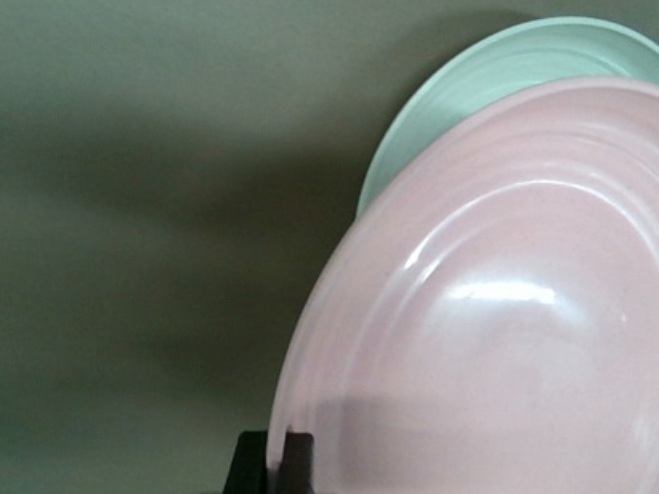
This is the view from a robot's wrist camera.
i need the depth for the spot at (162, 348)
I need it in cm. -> Approx. 29.5 cm.
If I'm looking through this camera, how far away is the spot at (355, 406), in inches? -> Approx. 6.8 in.
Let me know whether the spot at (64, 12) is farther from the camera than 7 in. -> Yes.
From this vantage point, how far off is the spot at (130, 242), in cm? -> Approx. 27.5 cm.
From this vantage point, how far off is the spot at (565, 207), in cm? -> Approx. 19.4 cm.
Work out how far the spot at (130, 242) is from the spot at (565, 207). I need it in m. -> Approx. 0.181 m.
